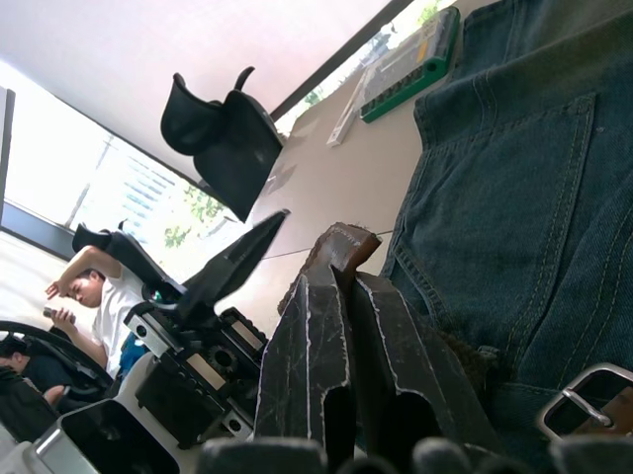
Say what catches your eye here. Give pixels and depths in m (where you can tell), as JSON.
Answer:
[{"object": "person", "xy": [94, 297]}, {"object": "buckle", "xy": [579, 396], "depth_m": 0.160}]

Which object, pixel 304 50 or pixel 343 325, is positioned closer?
pixel 343 325

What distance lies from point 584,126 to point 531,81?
0.078 meters

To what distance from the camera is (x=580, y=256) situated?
0.669 feet

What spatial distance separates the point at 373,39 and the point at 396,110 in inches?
16.17

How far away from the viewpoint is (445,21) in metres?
0.475

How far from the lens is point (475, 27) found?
426 mm

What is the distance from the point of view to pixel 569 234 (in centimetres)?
21.8

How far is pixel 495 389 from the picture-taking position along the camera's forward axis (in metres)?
0.203

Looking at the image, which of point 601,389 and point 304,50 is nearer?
point 601,389

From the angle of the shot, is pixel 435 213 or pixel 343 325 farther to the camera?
pixel 435 213

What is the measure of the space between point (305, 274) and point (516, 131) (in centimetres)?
28.1

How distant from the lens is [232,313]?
0.685 feet

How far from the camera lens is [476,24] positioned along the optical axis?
42.6cm

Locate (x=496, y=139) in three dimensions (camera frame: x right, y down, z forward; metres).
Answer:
(0.146, -0.079, 0.315)

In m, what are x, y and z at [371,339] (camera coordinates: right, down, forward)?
(0.010, 0.019, 0.071)

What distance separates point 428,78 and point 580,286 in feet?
1.126

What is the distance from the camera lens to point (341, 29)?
832 mm
